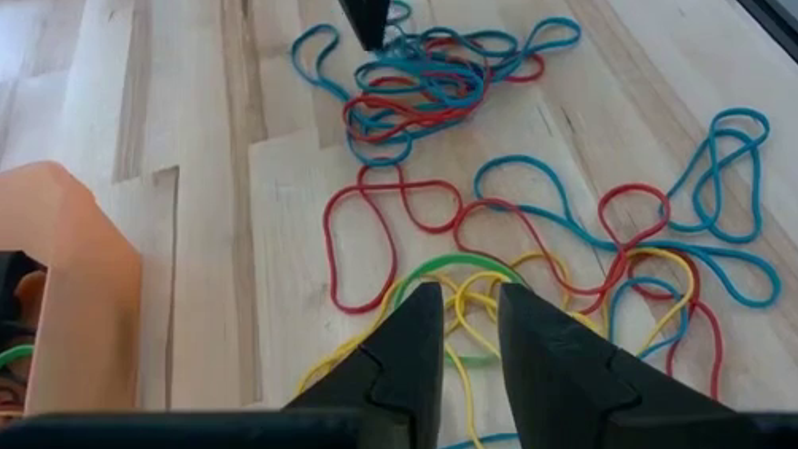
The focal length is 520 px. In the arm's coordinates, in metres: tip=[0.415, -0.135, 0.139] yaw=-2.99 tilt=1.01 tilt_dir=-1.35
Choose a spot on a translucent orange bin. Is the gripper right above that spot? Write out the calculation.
Translucent orange bin: at (26, 210)
Where the gripper would land: (484, 447)
Gap right in the image ~ -0.213 m
Gap up in the image ~ 0.100 m
Image right, in the arm's axes = (cos(yaw), sin(yaw)) = (cos(-2.99), sin(-2.99)) = (-0.989, -0.151)
Image up, in the arm's axes = (-sin(yaw), cos(yaw)) = (0.151, -0.989)
Move = gap right * image right + gap up * image up = -0.213 * (-0.989, -0.151) + 0.100 * (0.151, -0.989) = (0.226, -0.067) m
Target = tip + move = (0.415, -0.135) + (0.226, -0.067) = (0.641, -0.202) m
Distance to move = sqrt(0.226**2 + (-0.067)**2) = 0.236 m
Lined up (within 0.02 m)? 0.236 >= 0.02, so no
